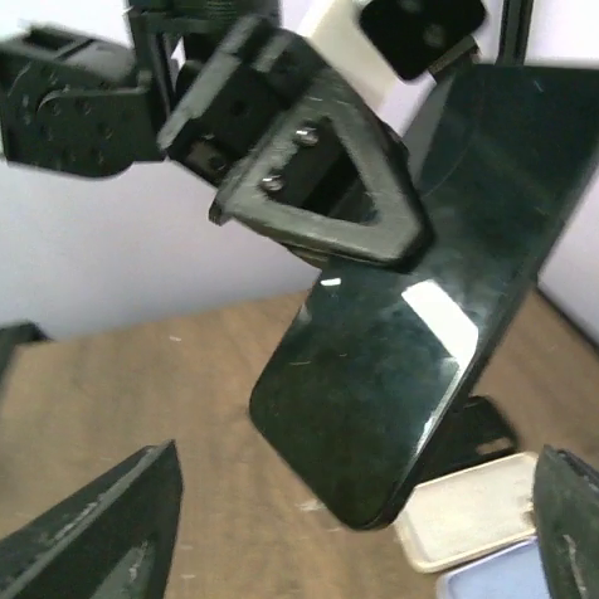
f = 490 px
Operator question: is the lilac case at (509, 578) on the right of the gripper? yes
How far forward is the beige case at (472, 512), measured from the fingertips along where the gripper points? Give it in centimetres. about 24.6 cm
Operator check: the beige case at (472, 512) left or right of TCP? right
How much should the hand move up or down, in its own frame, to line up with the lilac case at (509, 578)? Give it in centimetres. down 29.6 cm
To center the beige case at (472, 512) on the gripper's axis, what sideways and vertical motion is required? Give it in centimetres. right 9.6 cm and down 28.5 cm
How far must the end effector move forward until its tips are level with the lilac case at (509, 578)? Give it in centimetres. about 19.1 cm
